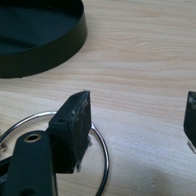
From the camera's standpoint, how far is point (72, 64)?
0.655ft

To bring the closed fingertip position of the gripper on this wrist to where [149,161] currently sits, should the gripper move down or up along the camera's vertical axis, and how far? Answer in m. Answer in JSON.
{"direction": "down", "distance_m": 0.040}

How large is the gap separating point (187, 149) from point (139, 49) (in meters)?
0.127

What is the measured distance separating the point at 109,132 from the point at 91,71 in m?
0.075

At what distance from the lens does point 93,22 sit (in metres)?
0.254

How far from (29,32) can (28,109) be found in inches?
4.92

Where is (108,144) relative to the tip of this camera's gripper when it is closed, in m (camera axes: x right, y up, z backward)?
(-0.017, -0.030, -0.028)

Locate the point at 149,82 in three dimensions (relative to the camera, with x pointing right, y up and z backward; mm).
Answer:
(52, 16, -173)

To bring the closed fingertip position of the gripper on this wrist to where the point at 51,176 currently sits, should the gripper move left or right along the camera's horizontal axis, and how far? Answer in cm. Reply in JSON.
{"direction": "left", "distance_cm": 3.8}

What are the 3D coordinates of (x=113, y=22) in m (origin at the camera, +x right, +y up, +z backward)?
(0.022, 0.107, -0.250)

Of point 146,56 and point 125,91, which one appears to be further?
point 146,56

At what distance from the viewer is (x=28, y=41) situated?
23.0 centimetres

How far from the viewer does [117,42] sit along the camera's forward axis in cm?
22.0

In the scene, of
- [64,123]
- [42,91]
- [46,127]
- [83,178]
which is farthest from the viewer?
[42,91]

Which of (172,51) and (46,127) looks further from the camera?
(172,51)

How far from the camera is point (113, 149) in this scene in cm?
13.5

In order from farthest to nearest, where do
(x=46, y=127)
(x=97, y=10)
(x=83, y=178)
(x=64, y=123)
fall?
(x=97, y=10), (x=46, y=127), (x=83, y=178), (x=64, y=123)

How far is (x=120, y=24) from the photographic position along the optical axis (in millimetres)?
246

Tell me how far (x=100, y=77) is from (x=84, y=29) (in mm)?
71

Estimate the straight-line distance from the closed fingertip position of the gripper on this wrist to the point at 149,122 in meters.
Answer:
0.042

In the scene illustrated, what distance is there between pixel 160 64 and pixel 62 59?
107 millimetres

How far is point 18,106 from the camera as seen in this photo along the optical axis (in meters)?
0.171

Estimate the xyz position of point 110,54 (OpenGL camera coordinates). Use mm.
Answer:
(15, 51, -206)

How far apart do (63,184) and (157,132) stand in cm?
7.9

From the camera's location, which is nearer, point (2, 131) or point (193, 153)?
point (193, 153)

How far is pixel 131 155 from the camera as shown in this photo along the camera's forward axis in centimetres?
13.0

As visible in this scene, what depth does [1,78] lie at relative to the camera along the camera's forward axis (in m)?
0.195
